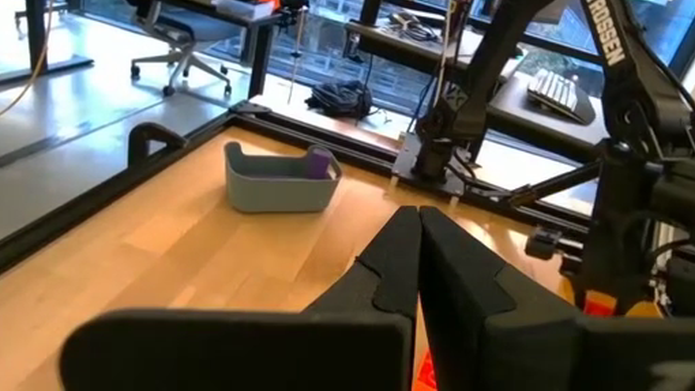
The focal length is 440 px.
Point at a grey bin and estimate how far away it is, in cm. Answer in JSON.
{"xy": [271, 185], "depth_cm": 56.6}
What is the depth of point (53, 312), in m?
0.383
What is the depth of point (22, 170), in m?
1.816
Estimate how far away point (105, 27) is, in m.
3.624
